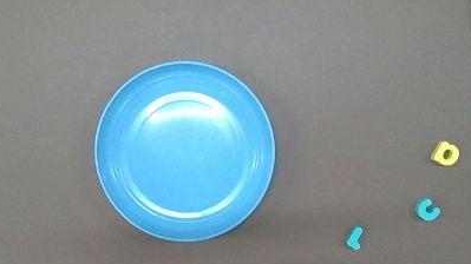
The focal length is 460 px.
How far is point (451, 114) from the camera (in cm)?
51.2
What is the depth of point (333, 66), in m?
0.508
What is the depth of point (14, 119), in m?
0.526
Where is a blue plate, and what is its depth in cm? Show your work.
Pixel: (183, 150)
Endpoints: (95, 152), (275, 152)
Span in the image = 275 - 95 = 180 px
Physical span ≈ 19.9 cm
Distance = focal length * physical span / span in the image = 460 * 19.9 / 180 = 50.9 cm
